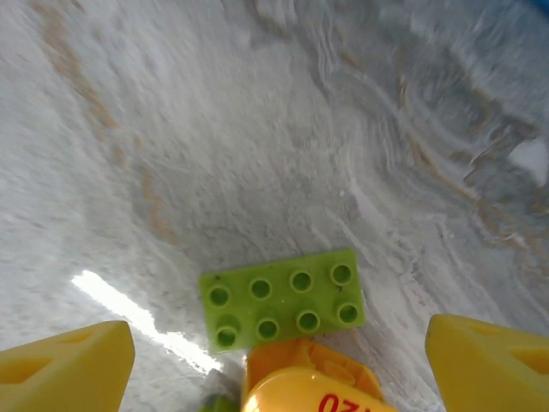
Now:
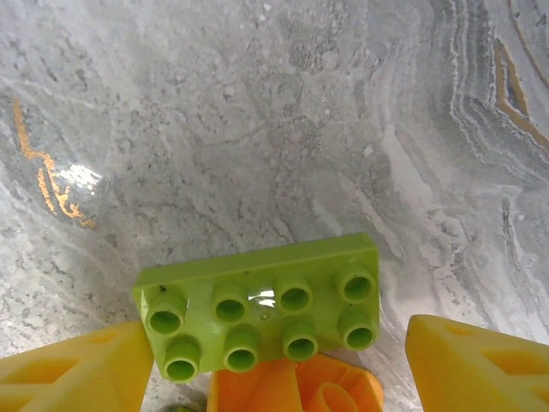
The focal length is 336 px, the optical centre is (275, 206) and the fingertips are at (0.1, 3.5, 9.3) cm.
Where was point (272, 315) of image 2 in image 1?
[287, 300]
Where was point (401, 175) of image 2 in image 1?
[364, 208]
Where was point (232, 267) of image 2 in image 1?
[261, 265]
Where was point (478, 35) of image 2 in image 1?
[394, 129]
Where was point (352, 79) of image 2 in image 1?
[328, 153]
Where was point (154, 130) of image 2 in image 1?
[217, 184]
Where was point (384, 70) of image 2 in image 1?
[345, 148]
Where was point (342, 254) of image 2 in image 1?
[331, 254]
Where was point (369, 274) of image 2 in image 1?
[349, 265]
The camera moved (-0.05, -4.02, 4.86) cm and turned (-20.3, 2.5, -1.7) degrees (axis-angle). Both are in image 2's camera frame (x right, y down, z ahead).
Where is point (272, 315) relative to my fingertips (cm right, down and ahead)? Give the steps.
Match in image 1: (287, 300)
Lens distortion: small
With the camera's turn undone = (287, 300) rotated by (20.3, -2.5, 1.7) degrees = (271, 179)
Disparity in y = 179 - 315 = -136 px
Pixels from centre = 179 - 206 = -27 px
Depth = (focal length · move down - pixels from centre · move ahead) / disparity = (336 · (-4.02) - (-27) · 4.86) / (-136) = (-1350.72 - (-131.22)) / (-136) = -1219.5 / (-136) = 9.0 cm
Right of the camera = (x - centre x) · depth / focal length = (272 - 275) · 9.0 / 336 = -0.1 cm
Down from the camera = (y - centre y) · depth / focal length = (315 - 206) · 9.0 / 336 = 2.9 cm
From the fingertips = (right, down, depth) - fingertips = (-0.1, 2.9, 9.0) - (0.1, 3.5, 9.3) = (-0.2, -0.6, -0.3) cm
Between the fingers? yes
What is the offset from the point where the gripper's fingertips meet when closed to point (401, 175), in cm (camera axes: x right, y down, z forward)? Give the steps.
Match in image 1: (364, 208)
Lens distortion: small
With the camera's turn undone = (364, 208) rotated by (20.3, -2.5, 1.7) degrees = (355, 87)
Disparity in y = 87 - 175 = -88 px
Pixels from centre = 87 - 206 = -119 px
Depth = (focal length · move down - pixels from centre · move ahead) / disparity = (336 · (-4.02) - (-119) · 4.86) / (-88) = (-1350.72 - (-578.34)) / (-88) = -772.38 / (-88) = 8.8 cm
Right of the camera = (x - centre x) · depth / focal length = (401 - 275) · 8.8 / 336 = 3.3 cm
Down from the camera = (y - centre y) · depth / focal length = (175 - 206) · 8.8 / 336 = -0.8 cm
From the fingertips = (right, down, depth) - fingertips = (3.3, -0.8, 8.8) - (0.1, 3.5, 9.3) = (3.2, -4.3, -0.5) cm
Between the fingers? no
